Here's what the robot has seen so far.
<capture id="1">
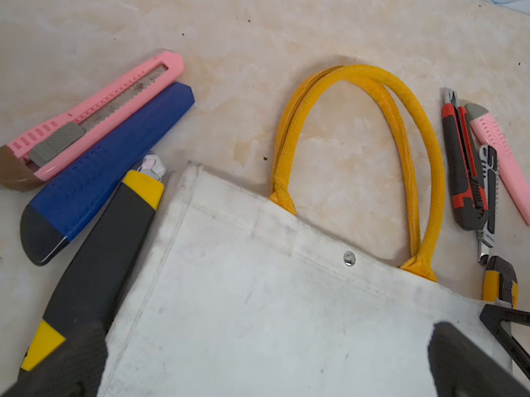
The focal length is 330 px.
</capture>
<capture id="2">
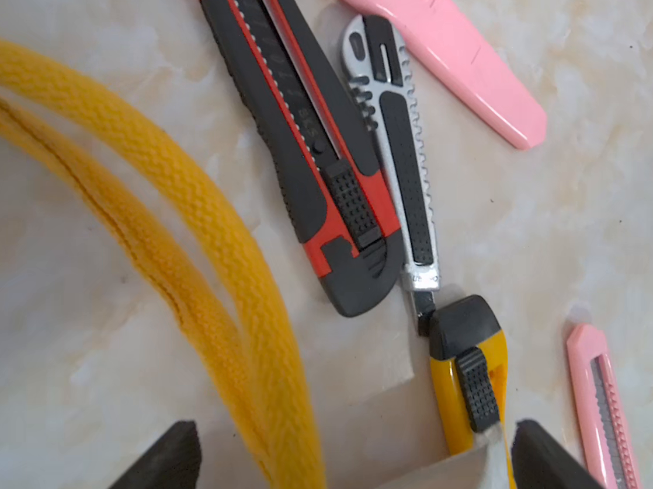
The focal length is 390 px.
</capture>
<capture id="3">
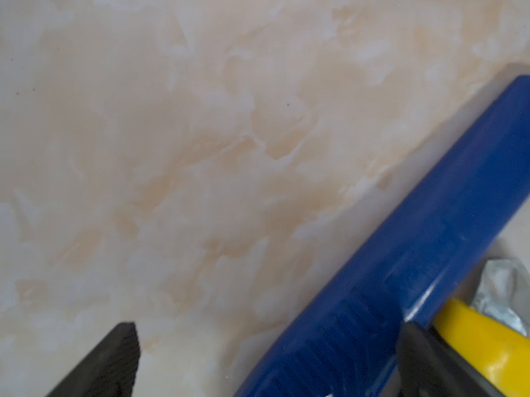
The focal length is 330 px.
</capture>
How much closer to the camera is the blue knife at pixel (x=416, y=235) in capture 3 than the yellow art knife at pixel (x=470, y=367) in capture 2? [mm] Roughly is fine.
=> 67
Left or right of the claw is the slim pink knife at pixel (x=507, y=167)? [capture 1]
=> right
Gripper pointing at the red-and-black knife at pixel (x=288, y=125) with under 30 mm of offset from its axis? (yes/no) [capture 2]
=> No.
